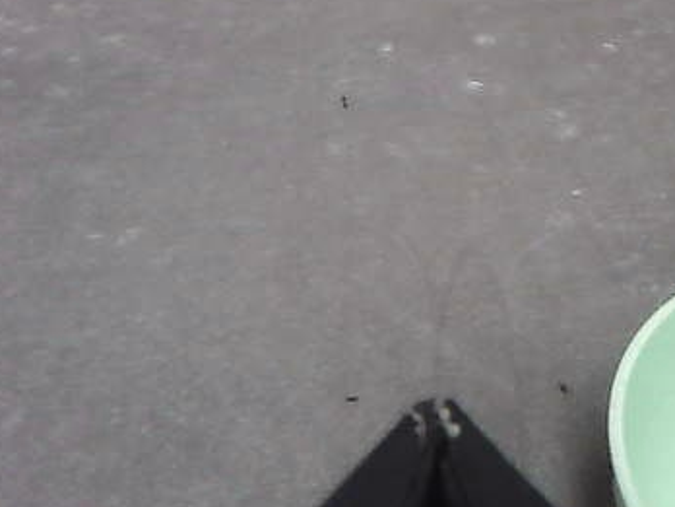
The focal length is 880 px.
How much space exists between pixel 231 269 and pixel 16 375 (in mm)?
95

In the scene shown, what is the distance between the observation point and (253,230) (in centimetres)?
41.9

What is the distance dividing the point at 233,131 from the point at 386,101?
0.092 metres

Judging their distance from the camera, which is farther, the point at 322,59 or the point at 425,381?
the point at 322,59

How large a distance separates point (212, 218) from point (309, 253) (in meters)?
0.060

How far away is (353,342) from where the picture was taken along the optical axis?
342 mm

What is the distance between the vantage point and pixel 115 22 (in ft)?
2.264

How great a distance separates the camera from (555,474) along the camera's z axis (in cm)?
27.6

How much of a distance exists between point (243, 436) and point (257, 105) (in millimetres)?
276

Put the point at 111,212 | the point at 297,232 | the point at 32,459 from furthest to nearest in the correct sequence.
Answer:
1. the point at 111,212
2. the point at 297,232
3. the point at 32,459

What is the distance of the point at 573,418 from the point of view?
295 mm

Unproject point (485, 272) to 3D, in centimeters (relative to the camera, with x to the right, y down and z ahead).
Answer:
(6.3, 0.8, 37.0)

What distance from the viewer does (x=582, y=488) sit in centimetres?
27.0

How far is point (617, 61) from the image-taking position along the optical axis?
1.799 ft

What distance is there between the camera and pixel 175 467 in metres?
0.299

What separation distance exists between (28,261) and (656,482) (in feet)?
0.993

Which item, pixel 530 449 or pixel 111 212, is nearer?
pixel 530 449

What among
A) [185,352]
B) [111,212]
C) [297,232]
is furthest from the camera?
[111,212]

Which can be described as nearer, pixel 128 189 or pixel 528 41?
pixel 128 189

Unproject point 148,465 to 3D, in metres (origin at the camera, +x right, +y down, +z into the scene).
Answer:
(-0.062, 0.070, 0.301)

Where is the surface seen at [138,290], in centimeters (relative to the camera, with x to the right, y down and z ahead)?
(-8.4, 1.6, 38.6)

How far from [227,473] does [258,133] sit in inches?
10.00

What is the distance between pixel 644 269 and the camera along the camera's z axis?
1.184ft
